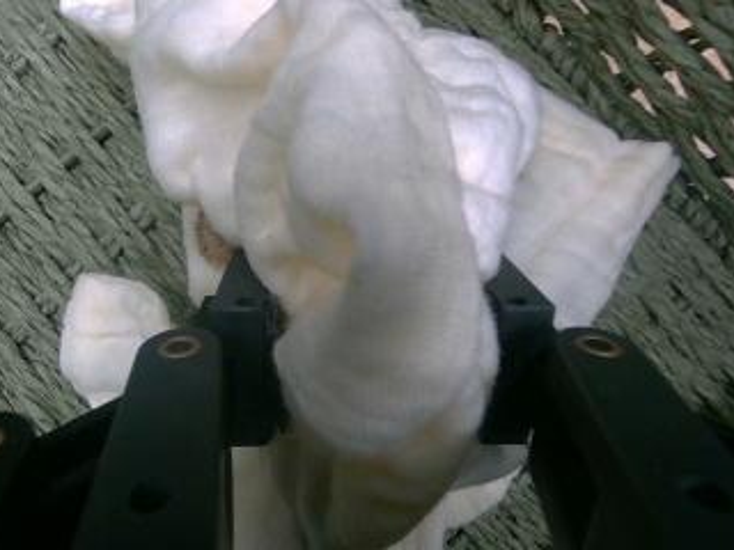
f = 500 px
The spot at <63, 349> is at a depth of 10.7 centimeters.
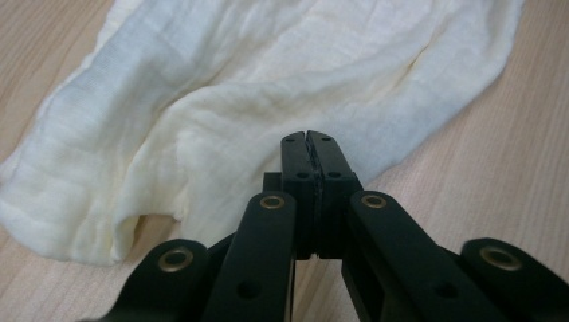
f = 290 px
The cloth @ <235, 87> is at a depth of 11.6 centimeters.
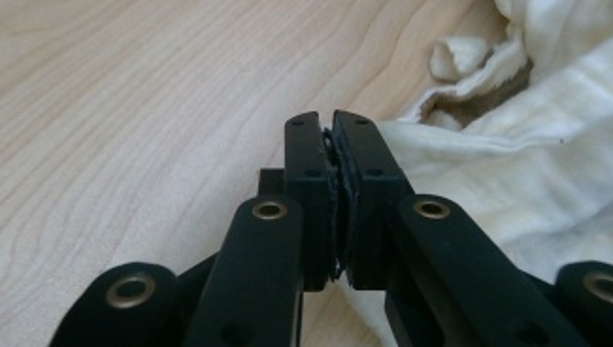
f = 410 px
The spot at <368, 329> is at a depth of 13.3 centimeters.
